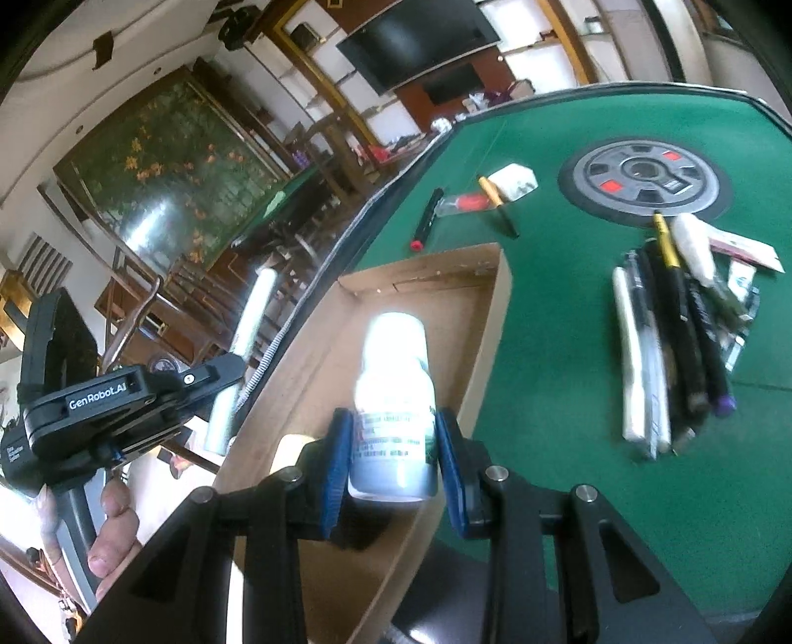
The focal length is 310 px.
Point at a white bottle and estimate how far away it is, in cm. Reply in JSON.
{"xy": [394, 455], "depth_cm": 9.7}
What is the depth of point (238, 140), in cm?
249.2
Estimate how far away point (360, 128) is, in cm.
248.6
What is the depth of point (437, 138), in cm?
60.0
